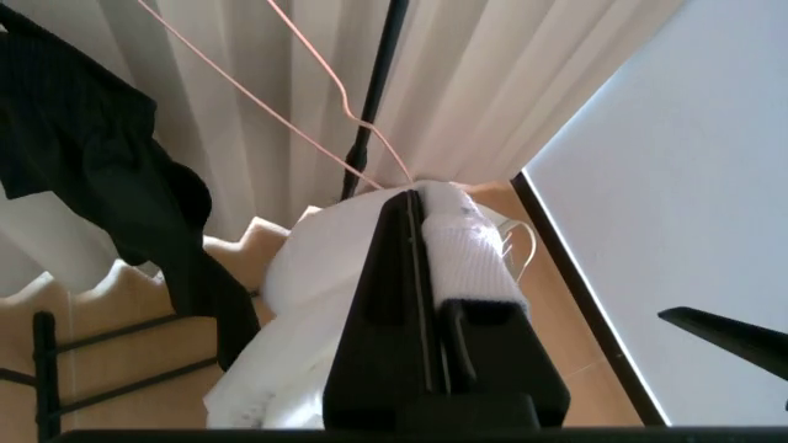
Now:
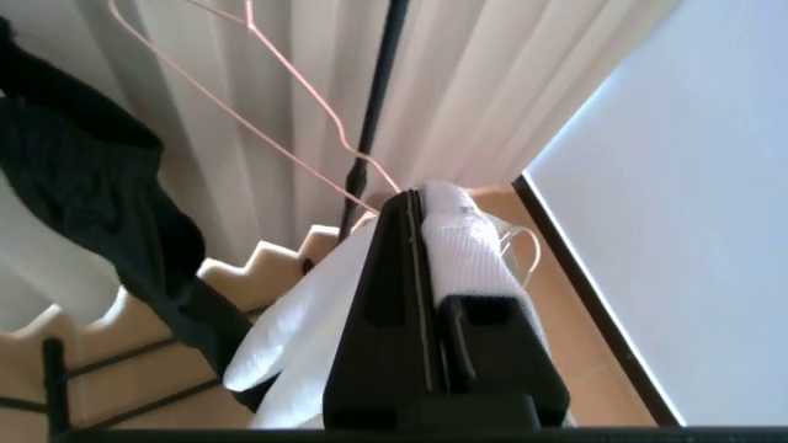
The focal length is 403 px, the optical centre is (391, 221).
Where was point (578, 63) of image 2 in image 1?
[582, 58]
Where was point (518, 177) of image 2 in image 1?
[517, 175]
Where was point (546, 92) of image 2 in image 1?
[549, 87]
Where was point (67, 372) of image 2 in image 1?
[57, 346]
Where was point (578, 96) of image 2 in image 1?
[580, 93]
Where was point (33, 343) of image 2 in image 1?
[24, 313]
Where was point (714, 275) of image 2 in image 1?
[707, 276]
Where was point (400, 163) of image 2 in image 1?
[402, 149]
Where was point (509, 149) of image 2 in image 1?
[509, 144]
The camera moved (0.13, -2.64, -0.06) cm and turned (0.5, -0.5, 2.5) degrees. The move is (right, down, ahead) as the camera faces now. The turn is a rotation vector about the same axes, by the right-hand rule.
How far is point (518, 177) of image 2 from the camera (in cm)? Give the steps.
In image 1: (517, 175)
Lens distortion: small
Corrected for the turn = (517, 175) rotated by (-0.5, 0.5, -2.5) degrees = (519, 173)
Shift in y = 173 - 177 = -4 px, too small to triangulate
Depth ≈ 176.0 cm
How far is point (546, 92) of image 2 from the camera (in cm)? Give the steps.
In image 1: (549, 87)
Lens distortion: small
Corrected for the turn = (549, 87) rotated by (-0.5, 0.5, -2.5) degrees = (547, 84)
Shift in y = 84 - 92 = -8 px, too small to triangulate
Depth ≈ 120.2 cm
